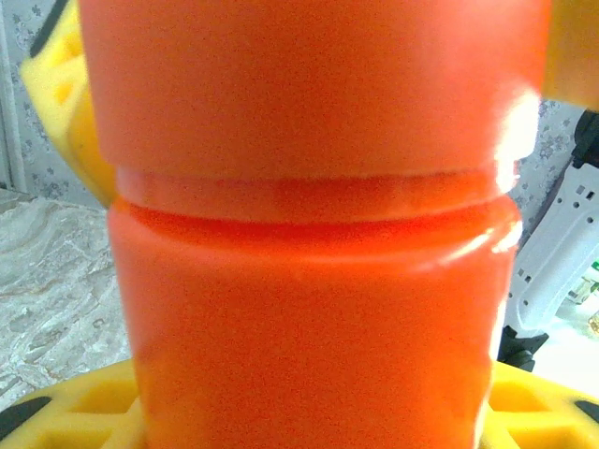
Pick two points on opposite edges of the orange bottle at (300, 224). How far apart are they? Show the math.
Real size ~ 6.1 cm
Edge pixels: (109, 224), (518, 224)
Apparent size = 518 - 109 = 409 px
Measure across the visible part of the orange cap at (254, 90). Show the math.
Real size ~ 5.9 cm
Edge pixels: (93, 90), (538, 90)
Apparent size = 538 - 93 = 445 px
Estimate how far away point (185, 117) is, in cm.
4.4
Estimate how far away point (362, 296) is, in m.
0.045
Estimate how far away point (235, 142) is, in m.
0.043
